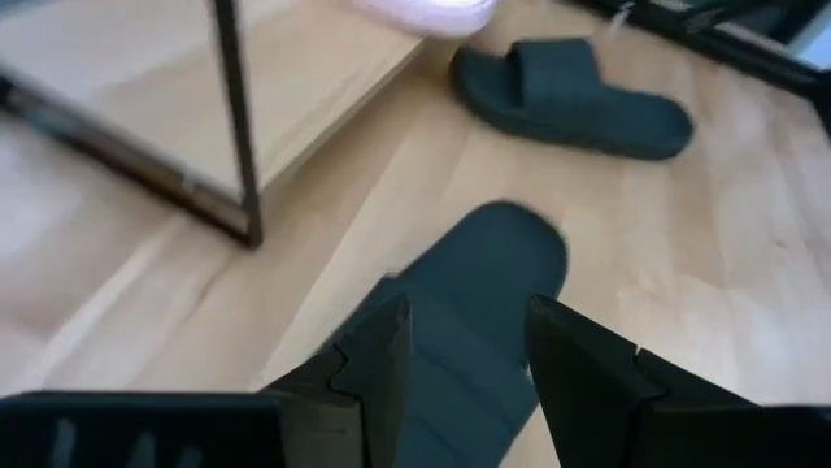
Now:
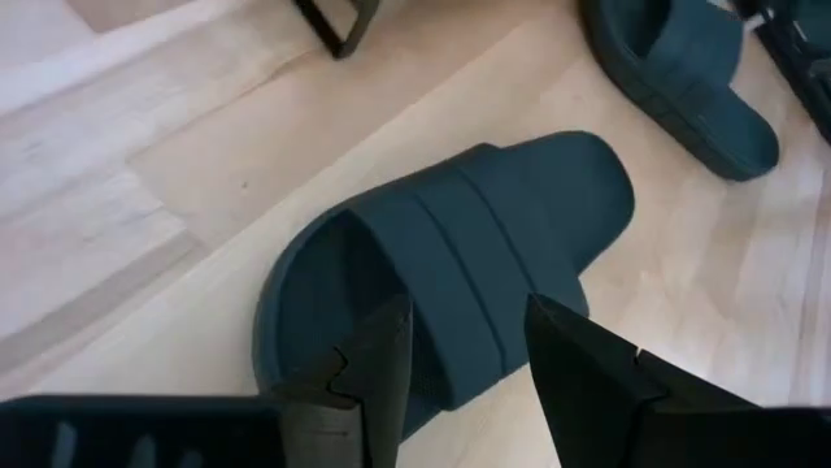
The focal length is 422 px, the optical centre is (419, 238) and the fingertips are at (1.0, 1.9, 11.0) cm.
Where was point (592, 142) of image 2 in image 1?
[502, 208]
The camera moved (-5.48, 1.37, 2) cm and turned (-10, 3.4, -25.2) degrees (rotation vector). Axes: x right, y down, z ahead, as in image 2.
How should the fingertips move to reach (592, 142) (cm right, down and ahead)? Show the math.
Match in image 1: (502, 208)
Lens distortion: small
With the camera's turn undone = (502, 208) rotated by (10, -3.4, 25.2) degrees = (499, 169)
Disparity in x = 499 - 592 = -93 px
Pixels from centre = 499 - 419 = 80 px
Depth = (focal length × move right - pixels from centre × move ahead) / disparity = (422 × (-5.48) - 80 × 2) / (-93) = (-2312.56 - 160) / (-93) = -2472.56 / (-93) = 26.6 cm
Right of the camera = (x - centre x) × depth / focal length = (592 - 419) × 26.6 / 422 = 10.9 cm
Down from the camera = (y - centre y) × depth / focal length = (142 - 238) × 26.6 / 422 = -6.1 cm
From the fingertips = (right, down, depth) - fingertips = (10.9, -6.1, 26.6) - (1.0, 1.9, 11.0) = (9.9, -8.0, 15.6) cm
If I closed now, would that point be between the fingertips? no
